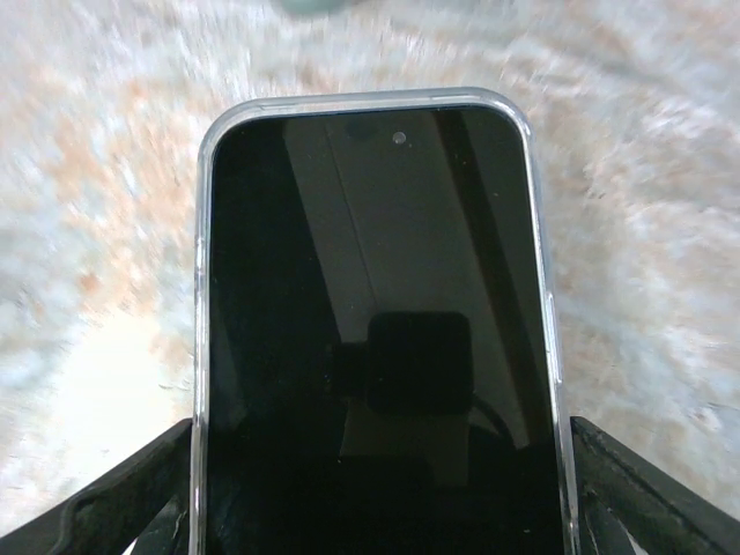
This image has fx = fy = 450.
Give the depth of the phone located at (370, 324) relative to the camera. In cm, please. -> Looks like 9.2 cm.
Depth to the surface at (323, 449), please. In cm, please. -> I'd say 8.8 cm.
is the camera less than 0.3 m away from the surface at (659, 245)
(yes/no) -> yes
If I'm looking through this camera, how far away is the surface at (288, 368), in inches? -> Somewhere near 3.6 in.
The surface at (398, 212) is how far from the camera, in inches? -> It's about 3.8 in away.
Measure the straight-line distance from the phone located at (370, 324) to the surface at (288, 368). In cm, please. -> Roughly 1.9 cm in a straight line.
